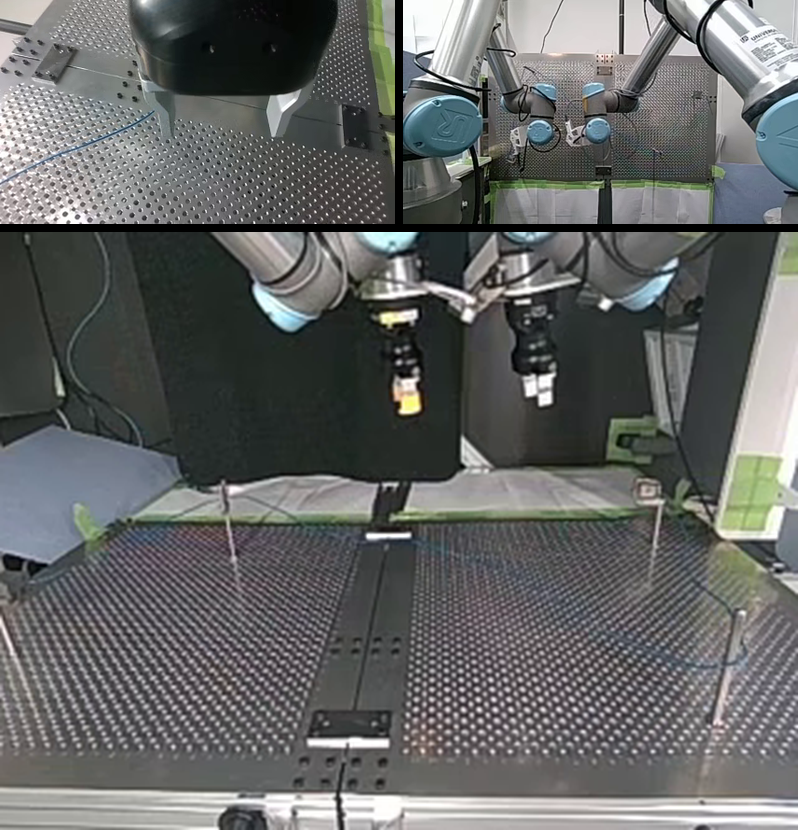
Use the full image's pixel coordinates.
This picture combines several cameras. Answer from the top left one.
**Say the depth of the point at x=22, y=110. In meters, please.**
0.525 meters.

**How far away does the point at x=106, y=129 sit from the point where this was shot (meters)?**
0.518 meters.

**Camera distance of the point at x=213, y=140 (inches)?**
20.7 inches.

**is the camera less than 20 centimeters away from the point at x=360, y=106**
No.

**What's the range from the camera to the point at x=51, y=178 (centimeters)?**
46.4 centimeters.

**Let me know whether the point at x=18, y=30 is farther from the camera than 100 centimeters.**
No.

